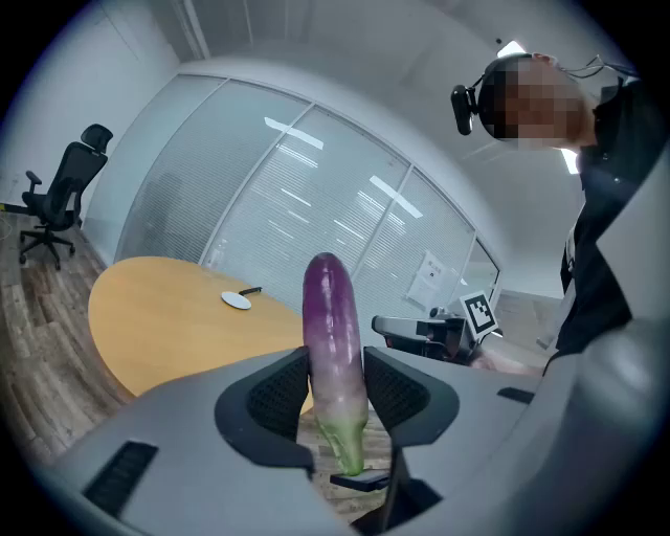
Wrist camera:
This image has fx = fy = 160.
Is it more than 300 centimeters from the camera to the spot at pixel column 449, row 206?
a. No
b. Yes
a
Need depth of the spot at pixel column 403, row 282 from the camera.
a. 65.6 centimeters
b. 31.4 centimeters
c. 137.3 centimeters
c
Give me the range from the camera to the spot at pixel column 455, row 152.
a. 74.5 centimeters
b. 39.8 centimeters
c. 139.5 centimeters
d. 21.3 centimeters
c
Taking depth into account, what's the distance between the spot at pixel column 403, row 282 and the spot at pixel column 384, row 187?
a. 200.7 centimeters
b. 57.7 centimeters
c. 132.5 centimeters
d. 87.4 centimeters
d
